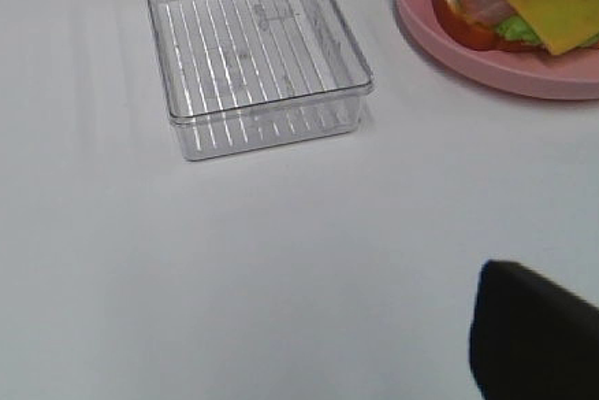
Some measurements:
How far apart are the fingertips and the pink plate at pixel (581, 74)? Give it in m. Just the number.
0.447
